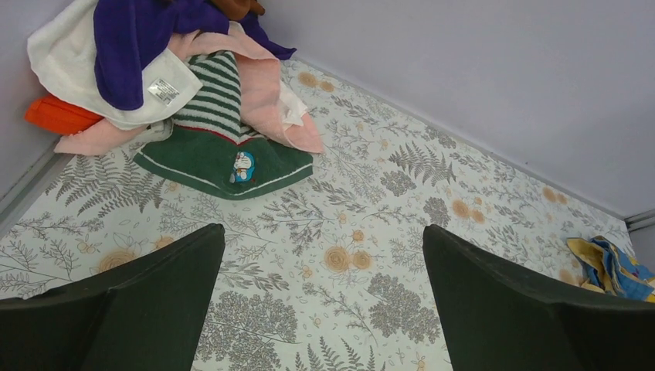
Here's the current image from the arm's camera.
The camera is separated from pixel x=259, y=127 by 0.494 metres.
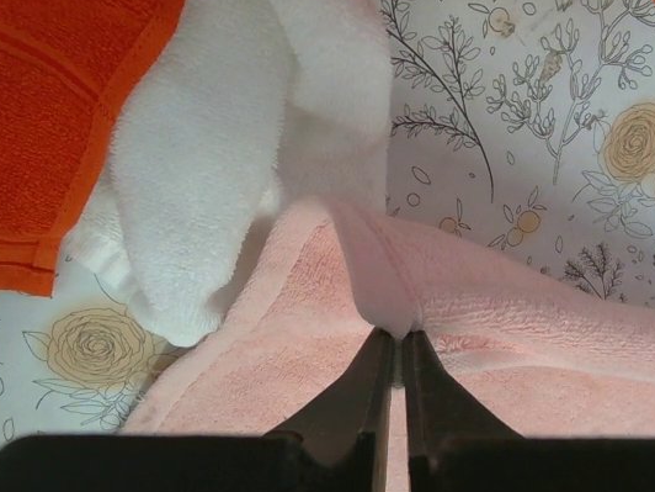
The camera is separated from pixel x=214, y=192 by 0.180 metres.
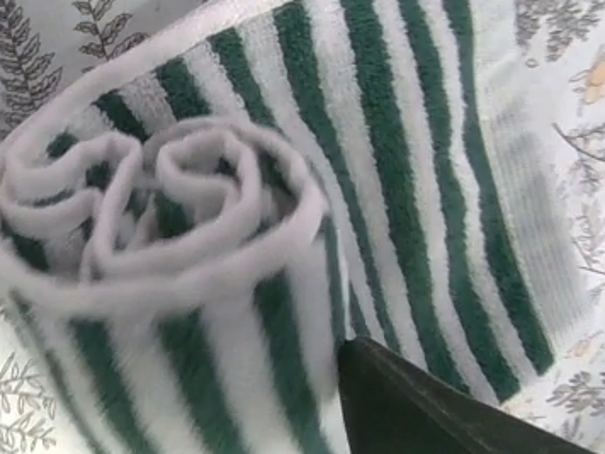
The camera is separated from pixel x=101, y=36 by 0.165 metres.
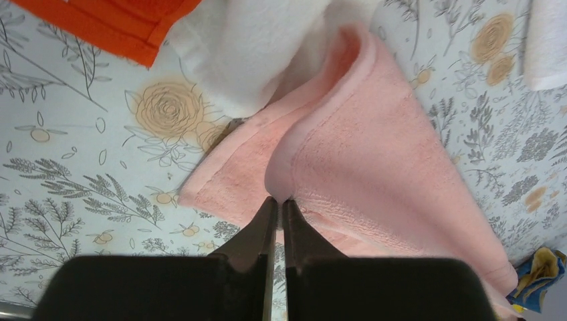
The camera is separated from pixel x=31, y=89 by 0.157 metres.
